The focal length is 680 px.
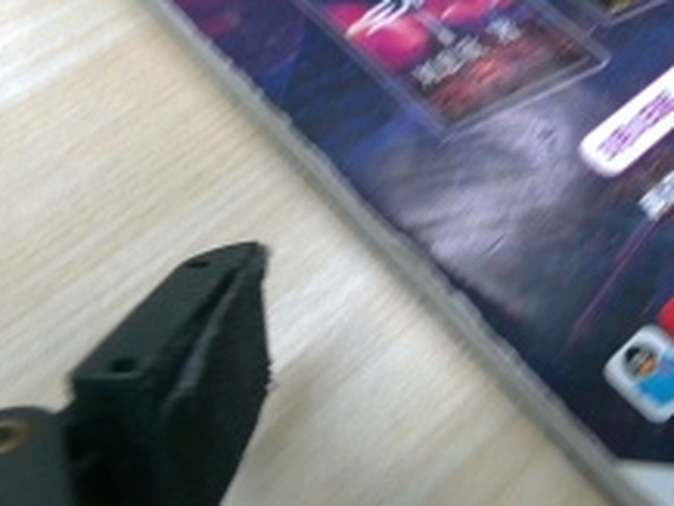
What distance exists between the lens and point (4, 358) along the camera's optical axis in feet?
0.412

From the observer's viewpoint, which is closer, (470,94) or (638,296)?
(638,296)

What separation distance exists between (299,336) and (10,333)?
0.164 ft

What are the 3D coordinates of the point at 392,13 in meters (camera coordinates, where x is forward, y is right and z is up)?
(0.150, 0.013, 0.054)

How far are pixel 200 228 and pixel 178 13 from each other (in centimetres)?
5.5

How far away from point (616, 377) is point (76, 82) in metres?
0.125

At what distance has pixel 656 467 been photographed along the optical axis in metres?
0.106

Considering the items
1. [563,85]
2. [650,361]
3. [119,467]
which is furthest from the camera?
[563,85]

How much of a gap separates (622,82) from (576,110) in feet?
0.044

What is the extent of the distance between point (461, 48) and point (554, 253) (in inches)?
2.03

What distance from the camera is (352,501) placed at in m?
0.110

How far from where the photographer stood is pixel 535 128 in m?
0.134

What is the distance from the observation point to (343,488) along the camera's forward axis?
11.1 centimetres

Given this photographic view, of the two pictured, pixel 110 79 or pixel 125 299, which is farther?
pixel 110 79

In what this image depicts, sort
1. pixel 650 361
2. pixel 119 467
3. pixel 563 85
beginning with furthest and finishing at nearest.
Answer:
1. pixel 563 85
2. pixel 650 361
3. pixel 119 467

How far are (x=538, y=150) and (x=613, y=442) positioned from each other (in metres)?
0.058

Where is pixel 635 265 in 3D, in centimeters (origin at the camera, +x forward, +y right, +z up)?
(12.0, 5.6, -0.2)

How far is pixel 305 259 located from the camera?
12.9 centimetres

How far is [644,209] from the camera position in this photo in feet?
0.409

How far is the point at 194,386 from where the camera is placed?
2.87 inches

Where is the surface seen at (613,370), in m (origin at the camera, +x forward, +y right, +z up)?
(0.113, 0.049, -0.021)

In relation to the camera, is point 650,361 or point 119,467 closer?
point 119,467

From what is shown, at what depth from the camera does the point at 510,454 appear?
0.110 meters
